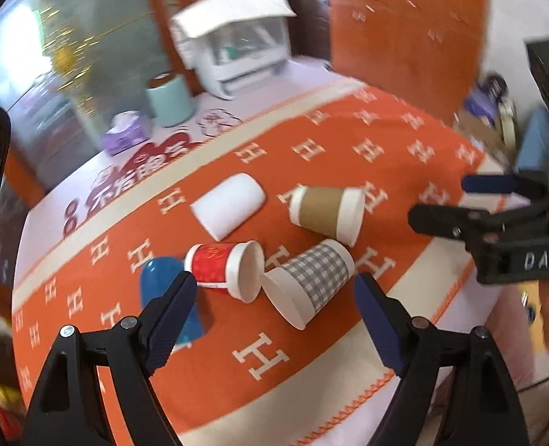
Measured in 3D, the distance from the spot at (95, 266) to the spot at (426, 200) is 602 millimeters.
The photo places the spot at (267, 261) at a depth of 322 millimeters.
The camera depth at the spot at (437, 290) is 255 millimeters.
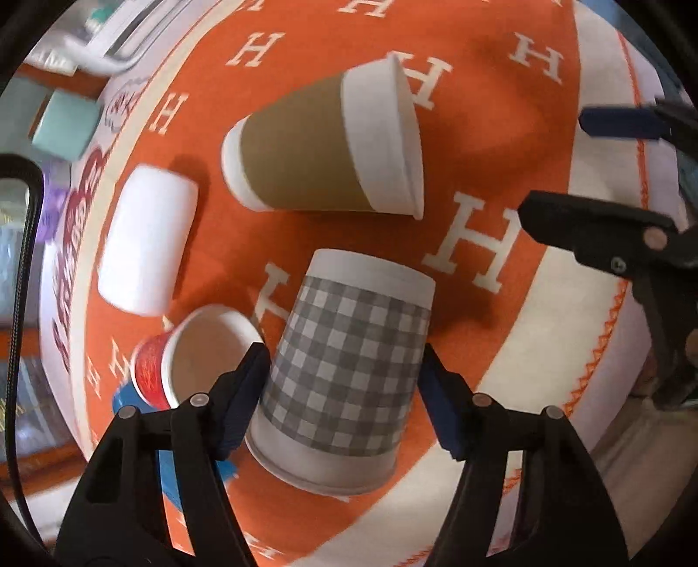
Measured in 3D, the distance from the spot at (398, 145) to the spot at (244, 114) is 156 millimeters.
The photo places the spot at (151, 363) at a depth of 116 millimeters.
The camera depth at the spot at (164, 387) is 101 millimeters.
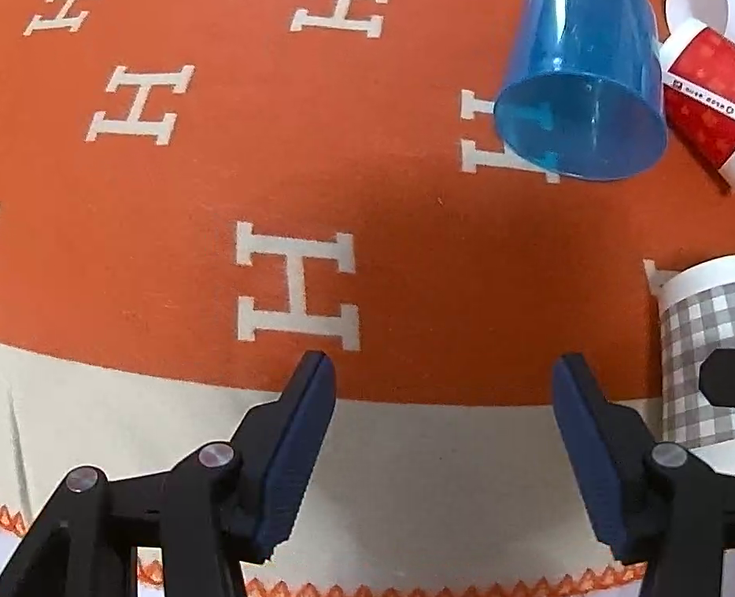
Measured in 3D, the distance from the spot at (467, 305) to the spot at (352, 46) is 139 millimeters.
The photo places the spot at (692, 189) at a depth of 210 millimeters.
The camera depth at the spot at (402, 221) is 195 millimeters.
